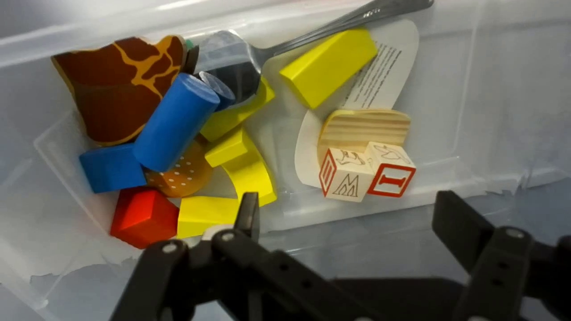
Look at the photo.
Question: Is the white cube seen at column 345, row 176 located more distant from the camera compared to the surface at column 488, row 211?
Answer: nope

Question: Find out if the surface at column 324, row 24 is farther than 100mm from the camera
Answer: yep

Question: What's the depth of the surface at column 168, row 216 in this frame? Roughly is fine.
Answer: Its depth is about 26cm.

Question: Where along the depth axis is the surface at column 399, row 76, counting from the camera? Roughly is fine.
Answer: The camera is 24cm from the surface at column 399, row 76.

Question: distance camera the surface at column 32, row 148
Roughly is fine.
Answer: Roughly 19cm.

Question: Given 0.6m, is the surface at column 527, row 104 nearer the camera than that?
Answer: yep

